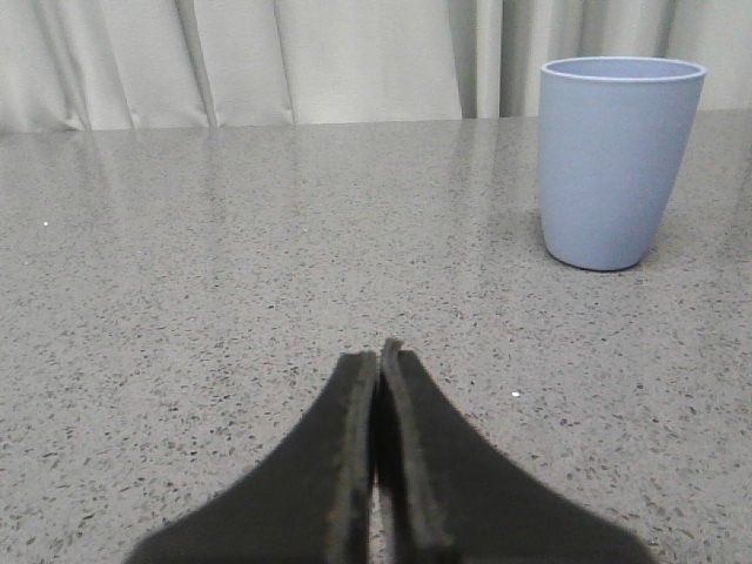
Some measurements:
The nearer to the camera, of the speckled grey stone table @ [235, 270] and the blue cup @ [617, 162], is the blue cup.
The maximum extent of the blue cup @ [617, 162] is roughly 4.8 inches.
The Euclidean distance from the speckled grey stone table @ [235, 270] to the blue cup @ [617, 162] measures 8.4 inches.
